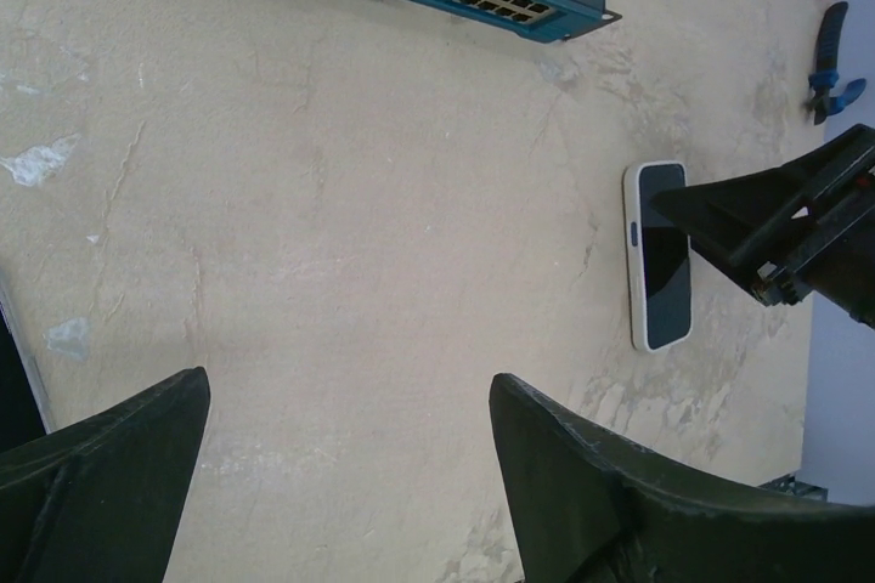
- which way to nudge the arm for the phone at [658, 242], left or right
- Right
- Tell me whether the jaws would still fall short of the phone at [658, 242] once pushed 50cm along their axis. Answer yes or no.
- No
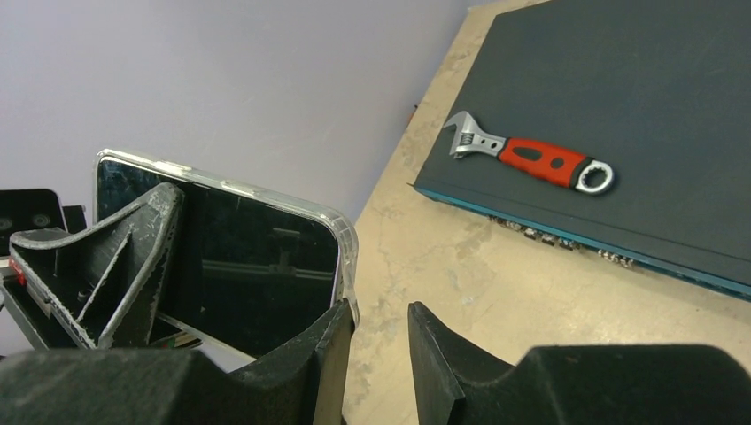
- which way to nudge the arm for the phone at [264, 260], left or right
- Left
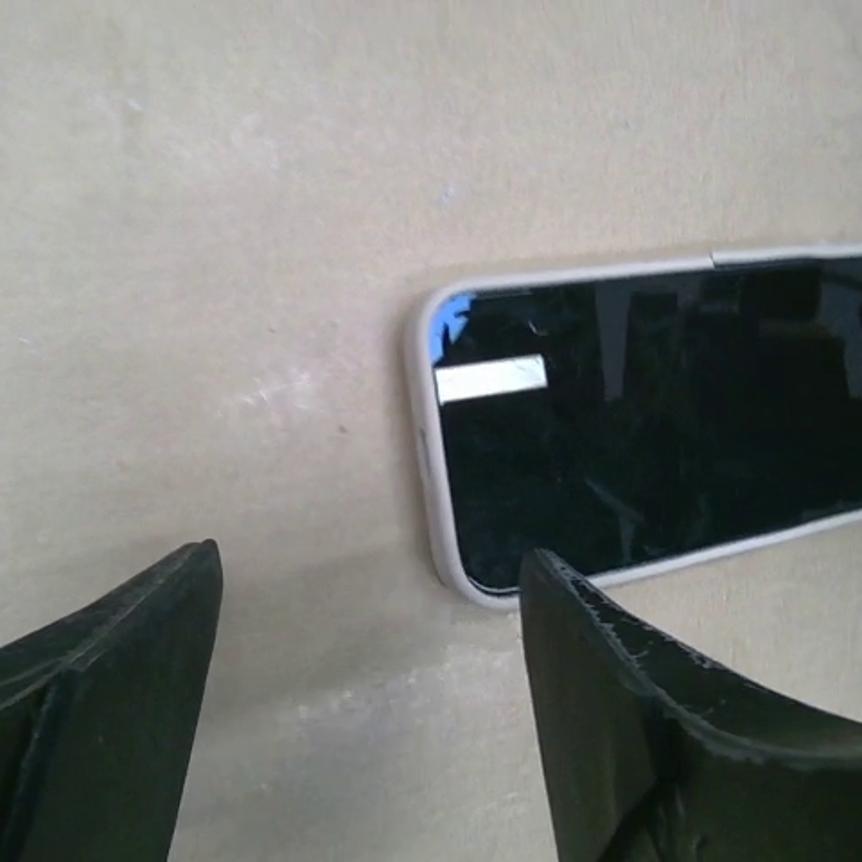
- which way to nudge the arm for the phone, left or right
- Right
